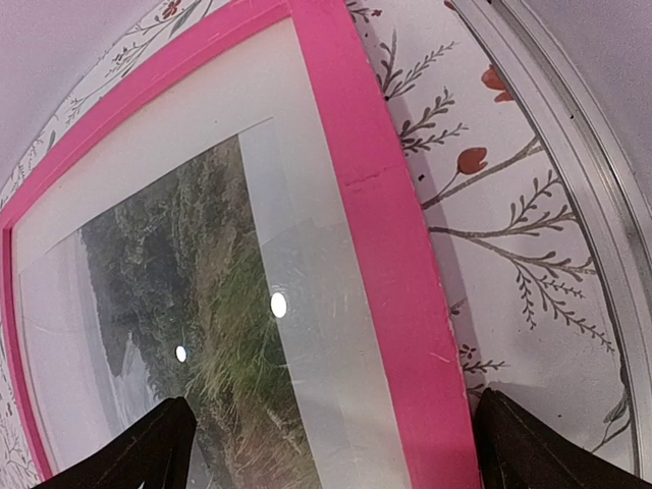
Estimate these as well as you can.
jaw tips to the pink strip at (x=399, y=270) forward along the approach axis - 0.7 in.
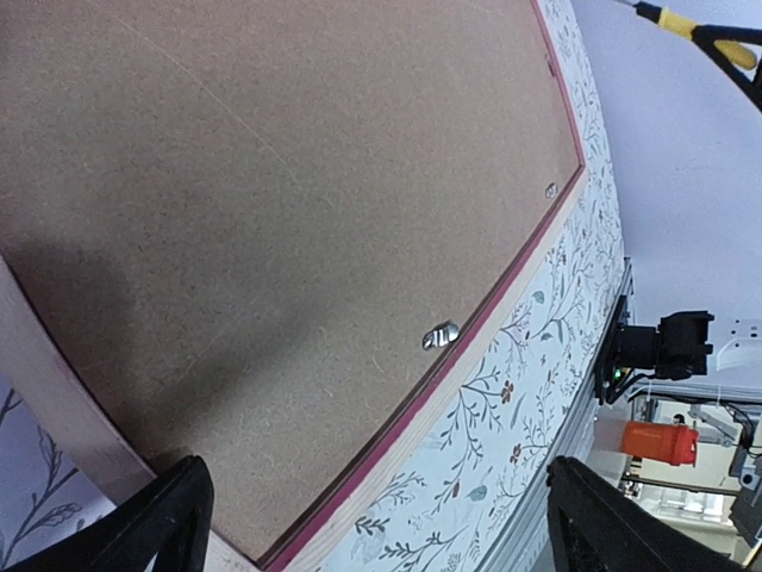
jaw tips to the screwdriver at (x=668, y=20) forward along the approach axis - 7.8 in.
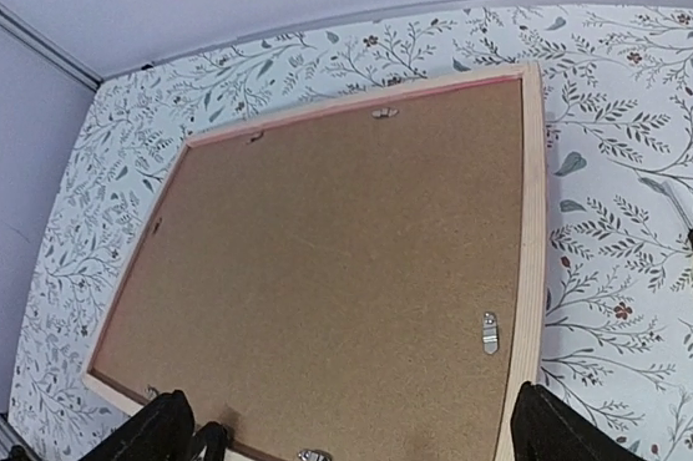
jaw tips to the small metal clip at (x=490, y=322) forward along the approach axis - 4.6 in.
